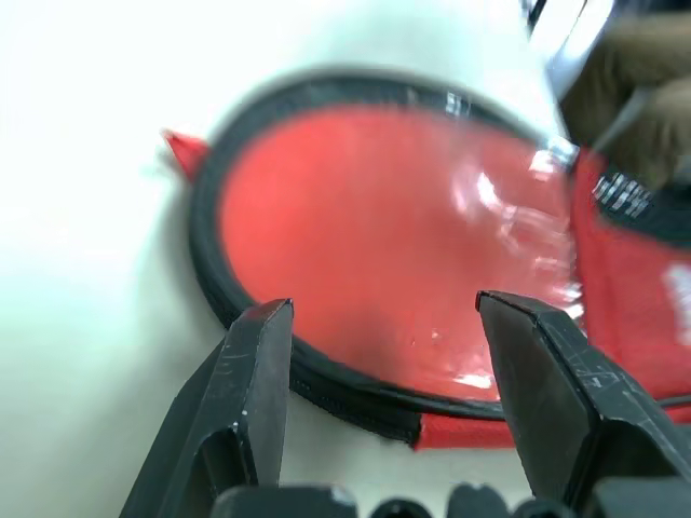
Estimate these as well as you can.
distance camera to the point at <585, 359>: 68 millimeters.
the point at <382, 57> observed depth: 266 millimeters.
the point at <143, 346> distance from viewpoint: 123 millimeters.
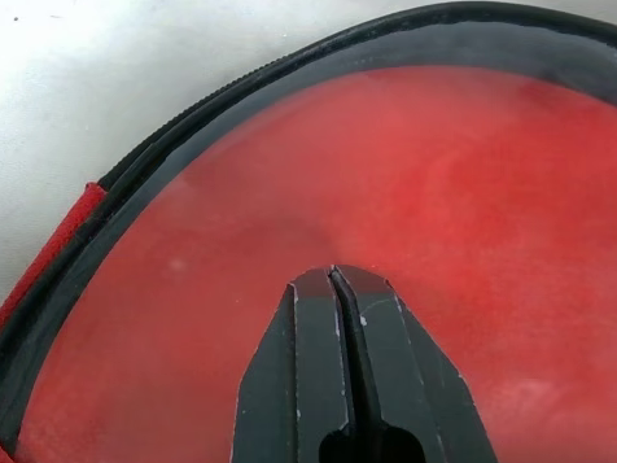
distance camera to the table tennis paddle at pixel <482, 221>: 116 millimeters.
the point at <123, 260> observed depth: 107 millimeters.
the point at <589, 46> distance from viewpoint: 130 millimeters.
